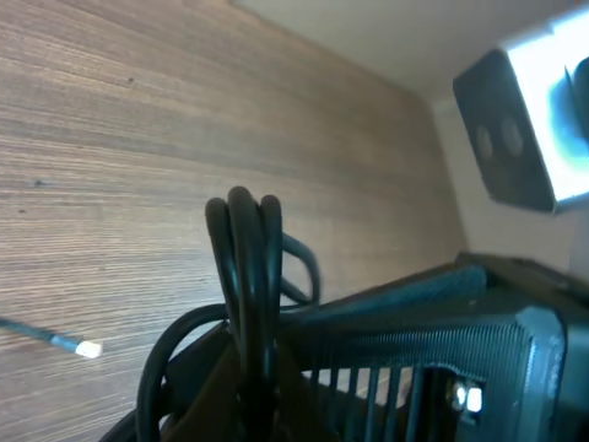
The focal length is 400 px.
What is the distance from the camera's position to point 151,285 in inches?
12.97

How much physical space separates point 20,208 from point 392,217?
53.2 cm

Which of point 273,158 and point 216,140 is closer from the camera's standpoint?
point 216,140

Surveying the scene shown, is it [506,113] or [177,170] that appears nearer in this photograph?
[506,113]

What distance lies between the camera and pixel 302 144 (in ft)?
1.771

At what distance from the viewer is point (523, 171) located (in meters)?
0.104

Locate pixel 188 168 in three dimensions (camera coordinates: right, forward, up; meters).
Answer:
(-0.106, 0.390, 0.052)

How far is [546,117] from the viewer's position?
0.091 metres

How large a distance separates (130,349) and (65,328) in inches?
2.07

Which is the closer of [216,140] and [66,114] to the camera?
[66,114]

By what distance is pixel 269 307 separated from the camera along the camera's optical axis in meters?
0.078

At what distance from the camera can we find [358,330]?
96 millimetres

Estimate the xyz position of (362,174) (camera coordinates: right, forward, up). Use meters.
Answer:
(0.105, 0.633, 0.072)

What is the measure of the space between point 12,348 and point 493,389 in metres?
0.281

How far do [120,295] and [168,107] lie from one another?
0.194 meters

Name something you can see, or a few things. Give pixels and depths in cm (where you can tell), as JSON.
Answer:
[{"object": "cables", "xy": [249, 263]}, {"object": "worktop", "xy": [53, 147], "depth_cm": 29.8}]

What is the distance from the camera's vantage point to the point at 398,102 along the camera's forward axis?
80.5 cm

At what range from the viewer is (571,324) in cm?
8.5
